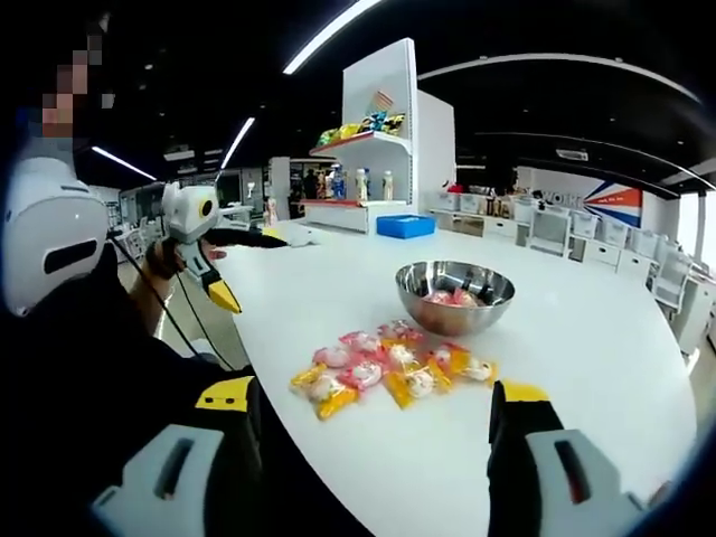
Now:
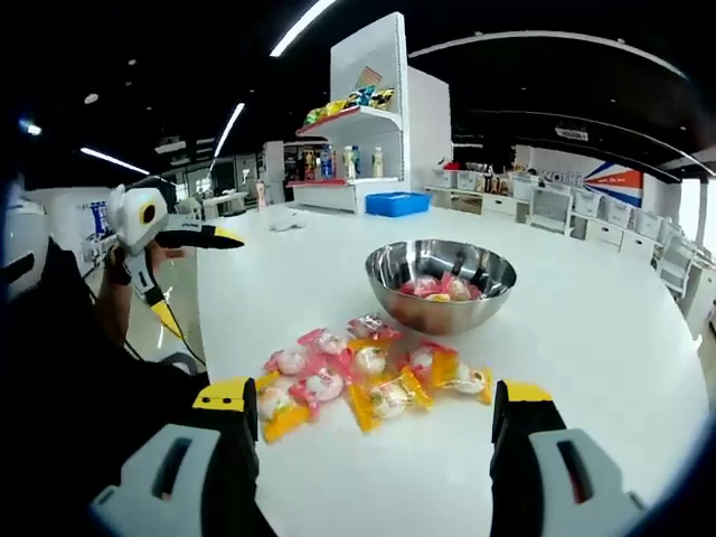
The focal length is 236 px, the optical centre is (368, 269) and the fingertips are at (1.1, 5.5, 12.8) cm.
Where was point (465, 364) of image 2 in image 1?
[476, 358]
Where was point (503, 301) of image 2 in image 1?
[506, 309]
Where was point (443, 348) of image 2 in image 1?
[458, 347]
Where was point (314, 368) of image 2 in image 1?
[356, 361]
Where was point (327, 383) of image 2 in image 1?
[370, 371]
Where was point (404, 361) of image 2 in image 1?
[429, 355]
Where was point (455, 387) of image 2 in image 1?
[469, 375]
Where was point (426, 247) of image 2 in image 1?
[442, 267]
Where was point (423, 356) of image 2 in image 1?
[443, 351]
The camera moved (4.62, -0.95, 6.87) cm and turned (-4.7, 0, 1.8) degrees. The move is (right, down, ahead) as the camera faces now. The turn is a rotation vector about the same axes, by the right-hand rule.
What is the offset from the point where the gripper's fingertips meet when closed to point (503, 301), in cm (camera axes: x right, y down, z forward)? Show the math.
Match in image 1: (506, 309)
Lens distortion: too large to triangulate
Estimated depth ≈ 22.9 cm
Right of the camera ≈ 15.0 cm
Down from the camera ≈ 3.6 cm
Offset = (right, down, depth) − fingertips = (15.0, 3.6, 22.9) − (1.1, 5.5, 12.8) = (13.9, -1.9, 10.1) cm
Between the fingers? no
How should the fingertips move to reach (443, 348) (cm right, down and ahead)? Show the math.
Match in image 1: (458, 347)
Lens distortion: too large to triangulate
Estimated depth ≈ 25.8 cm
Right of the camera ≈ 8.8 cm
Down from the camera ≈ 9.3 cm
Offset = (right, down, depth) − fingertips = (8.8, 9.3, 25.8) − (1.1, 5.5, 12.8) = (7.7, 3.8, 13.0) cm
Between the fingers? no
